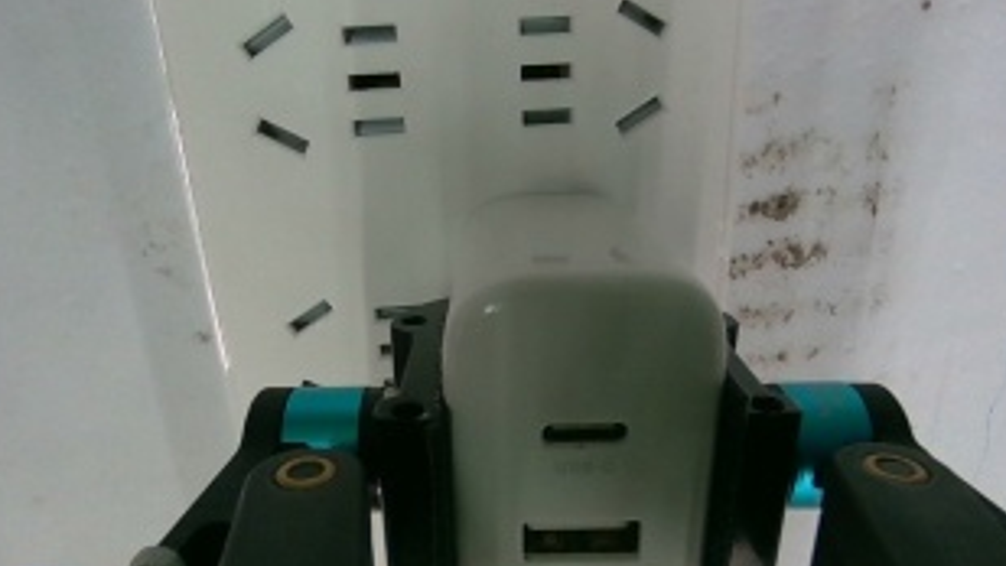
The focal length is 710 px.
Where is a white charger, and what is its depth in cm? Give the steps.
Position in the image: (587, 346)
Edge pixels: (454, 431), (714, 431)
Size in the image = 714 - 454 = 260 px
Real size ~ 3.1 cm
Depth = focal length * real size / size in the image = 710 * 3.1 / 260 = 8.5 cm
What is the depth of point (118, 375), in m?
0.146
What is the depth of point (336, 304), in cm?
11.5
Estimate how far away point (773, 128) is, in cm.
13.8
